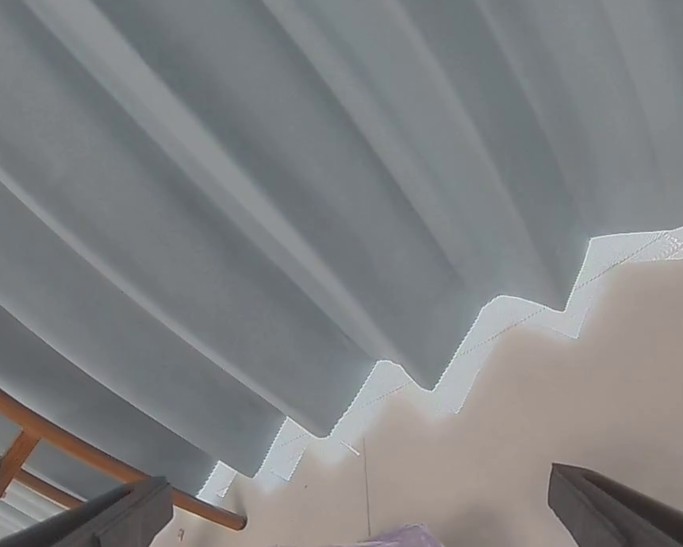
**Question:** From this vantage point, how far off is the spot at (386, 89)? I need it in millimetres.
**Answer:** 406

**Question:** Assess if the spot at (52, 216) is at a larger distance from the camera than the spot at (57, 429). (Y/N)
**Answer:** N

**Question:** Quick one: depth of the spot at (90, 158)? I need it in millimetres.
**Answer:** 427

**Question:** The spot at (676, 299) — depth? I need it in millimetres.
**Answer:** 422

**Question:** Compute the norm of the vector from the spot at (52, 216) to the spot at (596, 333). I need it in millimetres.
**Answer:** 672

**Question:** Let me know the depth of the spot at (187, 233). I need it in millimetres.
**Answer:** 496

